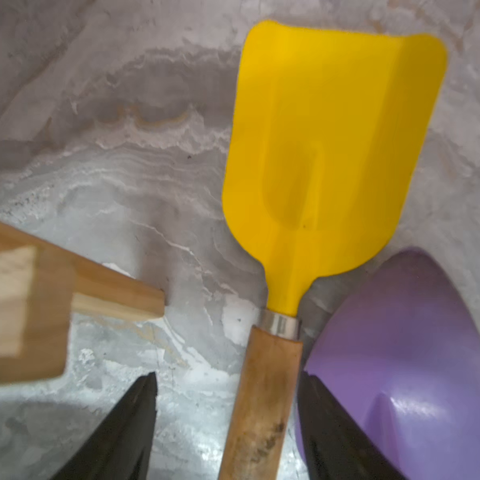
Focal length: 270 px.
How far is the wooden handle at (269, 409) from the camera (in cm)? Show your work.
Actual span ≈ 2.1 cm
Edges: (235, 402), (289, 414)
Span in the image = √((289 - 235)² + (414 - 402)²) = 55 px
Depth = focal length · actual span / span in the image = 270 · 2.1 / 55 = 10.3 cm
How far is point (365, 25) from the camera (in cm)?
11.3
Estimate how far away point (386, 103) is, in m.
0.11
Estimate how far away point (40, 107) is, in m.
0.14
